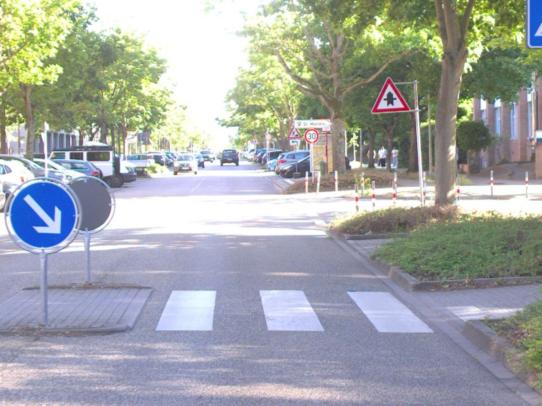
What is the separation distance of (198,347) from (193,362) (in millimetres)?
848

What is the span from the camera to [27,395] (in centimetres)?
967

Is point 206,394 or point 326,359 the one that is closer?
point 206,394

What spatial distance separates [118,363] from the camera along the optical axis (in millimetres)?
11332

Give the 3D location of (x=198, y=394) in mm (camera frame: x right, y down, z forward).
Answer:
(-473, 1251, 9760)

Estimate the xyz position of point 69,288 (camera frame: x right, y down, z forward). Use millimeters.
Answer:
(-2328, 977, 17239)

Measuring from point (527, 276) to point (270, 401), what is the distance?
8.74m

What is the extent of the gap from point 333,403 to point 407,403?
1.56ft

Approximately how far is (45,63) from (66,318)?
126 feet

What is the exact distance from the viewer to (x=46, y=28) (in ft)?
158

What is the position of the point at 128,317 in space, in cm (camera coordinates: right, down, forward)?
(-133, 107, 1400)

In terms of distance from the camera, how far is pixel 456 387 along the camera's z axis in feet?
33.8

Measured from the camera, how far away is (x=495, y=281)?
57.0ft

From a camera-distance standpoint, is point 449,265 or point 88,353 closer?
point 88,353

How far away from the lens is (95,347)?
12.2 metres

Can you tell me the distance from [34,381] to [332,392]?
2.04 metres

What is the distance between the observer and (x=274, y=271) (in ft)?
65.9

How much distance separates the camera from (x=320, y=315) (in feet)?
47.8

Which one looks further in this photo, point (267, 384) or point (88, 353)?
point (88, 353)

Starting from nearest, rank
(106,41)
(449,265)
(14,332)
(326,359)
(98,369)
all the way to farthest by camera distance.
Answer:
(98,369)
(326,359)
(14,332)
(449,265)
(106,41)

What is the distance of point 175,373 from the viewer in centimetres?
1074

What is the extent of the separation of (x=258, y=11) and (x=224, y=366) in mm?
51695

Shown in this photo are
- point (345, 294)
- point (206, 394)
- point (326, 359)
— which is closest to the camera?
point (206, 394)
